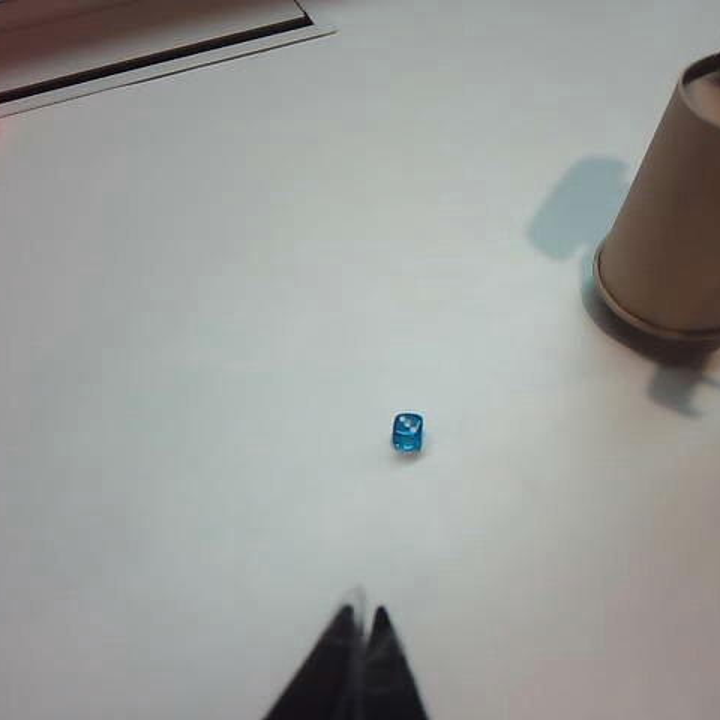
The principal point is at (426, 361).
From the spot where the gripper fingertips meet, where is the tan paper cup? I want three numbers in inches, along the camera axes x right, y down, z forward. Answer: [4.5, -3.7, 6.2]
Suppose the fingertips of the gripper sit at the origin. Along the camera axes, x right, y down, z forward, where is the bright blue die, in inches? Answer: [0.1, -0.4, 6.8]
